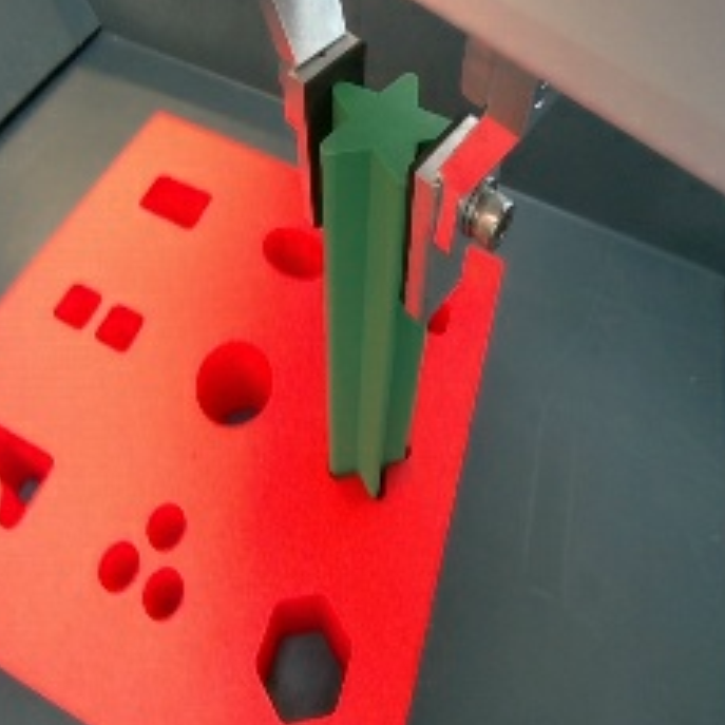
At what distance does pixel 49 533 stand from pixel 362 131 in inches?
6.71

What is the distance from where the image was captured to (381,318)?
15.2cm

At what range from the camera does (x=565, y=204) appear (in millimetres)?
382

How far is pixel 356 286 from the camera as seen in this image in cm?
15.3

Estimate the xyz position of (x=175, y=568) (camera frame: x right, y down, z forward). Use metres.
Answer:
(-0.074, 0.061, 0.193)

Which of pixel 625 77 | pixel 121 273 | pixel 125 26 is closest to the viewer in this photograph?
pixel 625 77

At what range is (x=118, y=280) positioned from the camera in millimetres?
249

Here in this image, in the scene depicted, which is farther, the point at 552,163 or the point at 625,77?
the point at 552,163

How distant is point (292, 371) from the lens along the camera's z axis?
0.238 meters

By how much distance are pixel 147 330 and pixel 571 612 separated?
0.778ft

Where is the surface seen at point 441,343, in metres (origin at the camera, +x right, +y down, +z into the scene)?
(0.041, -0.007, 0.255)

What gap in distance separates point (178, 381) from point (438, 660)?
15.8 cm

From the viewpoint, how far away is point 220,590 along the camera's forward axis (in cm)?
19.2

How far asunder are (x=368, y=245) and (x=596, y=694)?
20.5 centimetres

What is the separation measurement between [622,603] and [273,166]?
26.6 cm

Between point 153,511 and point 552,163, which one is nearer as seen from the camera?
point 153,511

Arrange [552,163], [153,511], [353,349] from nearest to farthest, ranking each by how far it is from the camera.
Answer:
[353,349] → [153,511] → [552,163]

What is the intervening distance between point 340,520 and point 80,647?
10.2cm

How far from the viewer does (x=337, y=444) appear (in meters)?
0.202

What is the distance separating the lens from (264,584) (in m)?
0.195

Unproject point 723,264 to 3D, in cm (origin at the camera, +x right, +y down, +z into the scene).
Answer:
(26.6, -5.4, 36.5)

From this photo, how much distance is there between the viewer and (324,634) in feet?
0.746

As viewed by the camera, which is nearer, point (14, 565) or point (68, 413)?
point (14, 565)
